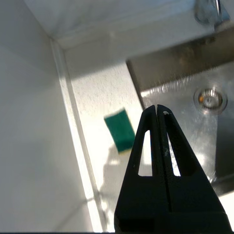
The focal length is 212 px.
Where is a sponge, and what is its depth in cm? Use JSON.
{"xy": [120, 130], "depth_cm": 48.5}
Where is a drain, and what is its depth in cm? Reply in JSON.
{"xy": [209, 99], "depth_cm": 74.2}
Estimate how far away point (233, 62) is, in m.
0.771
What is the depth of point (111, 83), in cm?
53.7
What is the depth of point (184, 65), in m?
0.693
